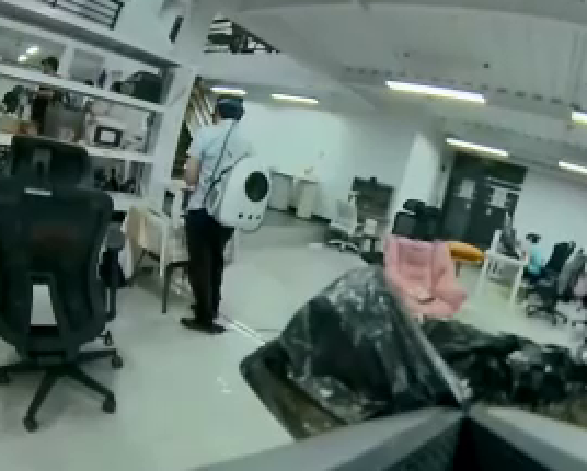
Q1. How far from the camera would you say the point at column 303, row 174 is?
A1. roughly 577 cm

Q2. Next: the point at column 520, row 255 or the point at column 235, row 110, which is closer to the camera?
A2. the point at column 235, row 110

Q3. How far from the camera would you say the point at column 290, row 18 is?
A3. roughly 385 cm

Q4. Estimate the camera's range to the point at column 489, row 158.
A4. roughly 432 cm

